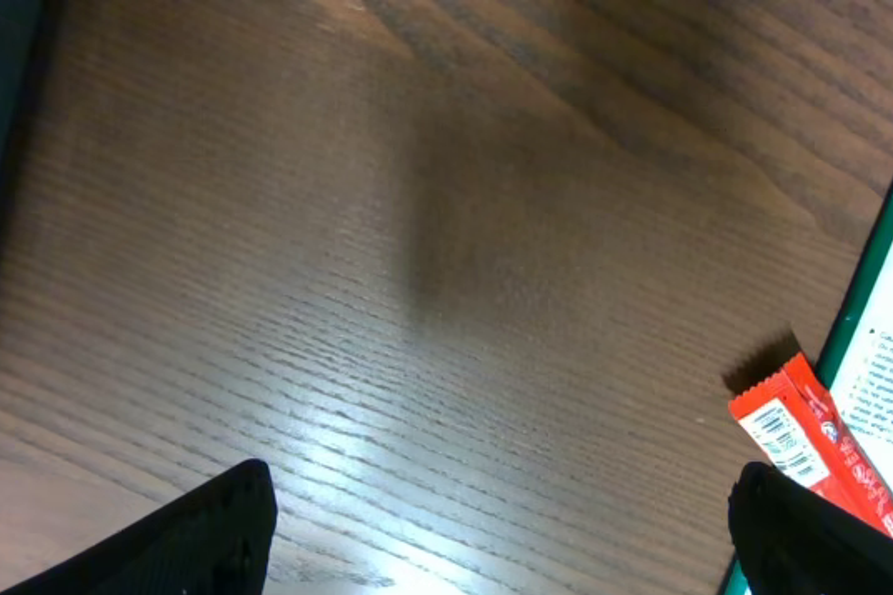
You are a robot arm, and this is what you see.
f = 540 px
After going 2 inches forward, am I still short of the red stick packet? Return a boolean.
Answer: true
Is the gripper currently to the right of the red stick packet, so that it must move left? Return a boolean.
Answer: false
